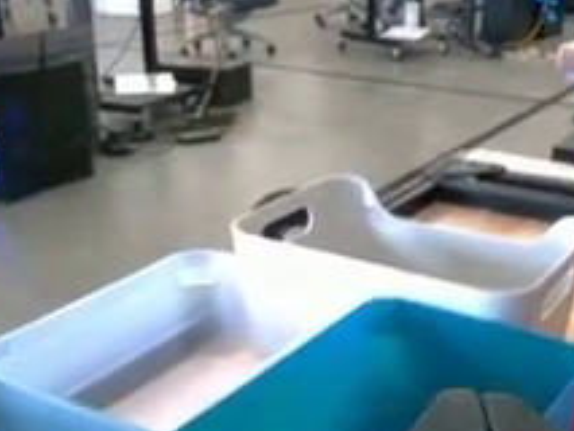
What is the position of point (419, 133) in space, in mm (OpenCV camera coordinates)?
(657, -400, 4304)

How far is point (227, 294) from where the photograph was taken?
0.54 meters

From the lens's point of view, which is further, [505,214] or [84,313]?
[505,214]

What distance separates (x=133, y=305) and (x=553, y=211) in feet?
1.39

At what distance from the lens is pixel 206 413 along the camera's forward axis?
371mm

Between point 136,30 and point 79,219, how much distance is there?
1828 millimetres

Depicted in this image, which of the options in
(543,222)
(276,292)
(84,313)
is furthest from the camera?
(543,222)

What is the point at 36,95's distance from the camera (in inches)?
138.89

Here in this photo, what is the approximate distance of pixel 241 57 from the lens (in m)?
5.23

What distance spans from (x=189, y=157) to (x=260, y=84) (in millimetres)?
1401

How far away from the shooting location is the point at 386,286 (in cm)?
47.7

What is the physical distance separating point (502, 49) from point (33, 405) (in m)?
5.66

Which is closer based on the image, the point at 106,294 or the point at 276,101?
the point at 106,294

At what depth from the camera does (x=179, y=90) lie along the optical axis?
458.1 cm

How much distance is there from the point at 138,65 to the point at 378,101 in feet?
4.30

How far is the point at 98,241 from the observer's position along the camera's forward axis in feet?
10.22

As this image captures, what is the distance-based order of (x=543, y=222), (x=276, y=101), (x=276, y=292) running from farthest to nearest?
(x=276, y=101)
(x=543, y=222)
(x=276, y=292)

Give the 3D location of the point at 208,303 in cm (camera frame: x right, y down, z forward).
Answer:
(-4.7, 5.5, 54.7)

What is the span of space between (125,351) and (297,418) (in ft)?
0.41

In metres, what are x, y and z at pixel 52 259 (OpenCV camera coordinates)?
(-0.754, 0.152, 2.972)

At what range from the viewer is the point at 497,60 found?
18.655ft

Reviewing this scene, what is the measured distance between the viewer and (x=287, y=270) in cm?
51.3
